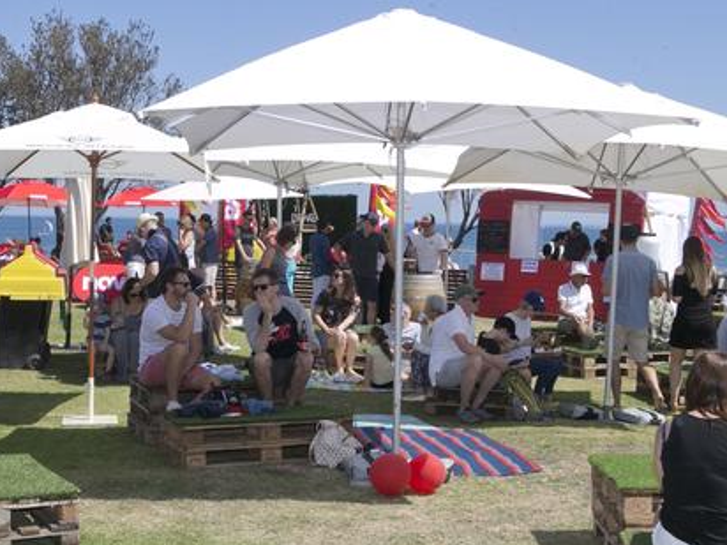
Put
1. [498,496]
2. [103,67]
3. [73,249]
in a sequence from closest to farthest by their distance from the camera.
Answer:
1. [498,496]
2. [73,249]
3. [103,67]

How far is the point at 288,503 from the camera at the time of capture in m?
7.20

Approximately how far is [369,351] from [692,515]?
23.2 feet

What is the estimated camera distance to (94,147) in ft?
30.8

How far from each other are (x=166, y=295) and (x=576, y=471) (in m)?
3.33

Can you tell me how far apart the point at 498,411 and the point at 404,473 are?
11.2 ft

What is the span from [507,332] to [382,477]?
3.82 meters

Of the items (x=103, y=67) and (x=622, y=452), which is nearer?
(x=622, y=452)

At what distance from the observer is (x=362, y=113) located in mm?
8338

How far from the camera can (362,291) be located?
16296 mm

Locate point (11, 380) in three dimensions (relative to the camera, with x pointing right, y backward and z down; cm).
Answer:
(-354, -1218, 108)

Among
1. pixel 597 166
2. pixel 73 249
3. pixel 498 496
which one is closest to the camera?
pixel 498 496

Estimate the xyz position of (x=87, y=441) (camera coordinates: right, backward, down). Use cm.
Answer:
(-207, -907, 127)

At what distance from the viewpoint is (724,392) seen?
5196mm

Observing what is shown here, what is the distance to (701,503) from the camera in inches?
200

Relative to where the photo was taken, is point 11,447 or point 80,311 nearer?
point 11,447

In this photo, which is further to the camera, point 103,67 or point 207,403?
point 103,67

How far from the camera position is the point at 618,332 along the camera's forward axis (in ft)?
35.0

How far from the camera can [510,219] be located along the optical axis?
2086 centimetres

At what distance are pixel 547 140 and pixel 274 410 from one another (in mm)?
2986

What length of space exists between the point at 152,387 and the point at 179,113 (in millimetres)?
2509

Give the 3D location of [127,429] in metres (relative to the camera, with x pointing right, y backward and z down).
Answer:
(-1.85, -9.50, 1.24)

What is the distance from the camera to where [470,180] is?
12365mm
